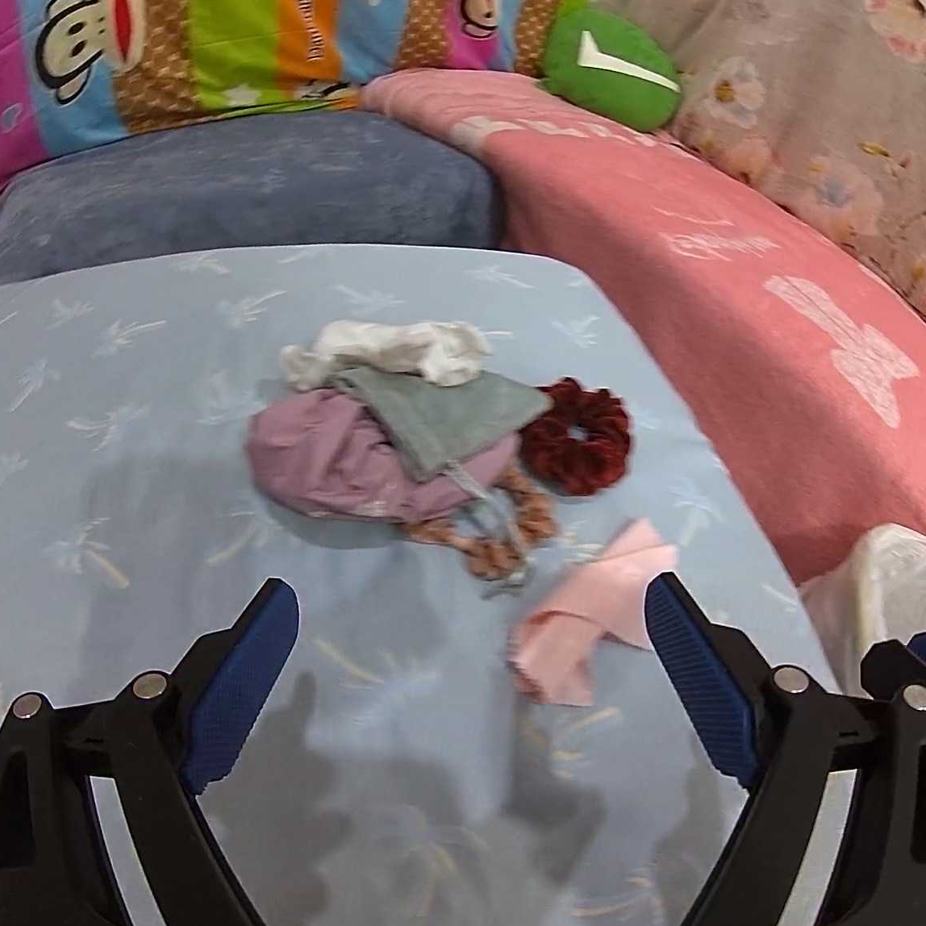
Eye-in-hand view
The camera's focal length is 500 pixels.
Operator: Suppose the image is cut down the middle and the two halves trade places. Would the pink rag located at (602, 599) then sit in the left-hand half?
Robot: yes
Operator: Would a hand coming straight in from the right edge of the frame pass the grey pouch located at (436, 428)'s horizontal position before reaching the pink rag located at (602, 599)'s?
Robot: no
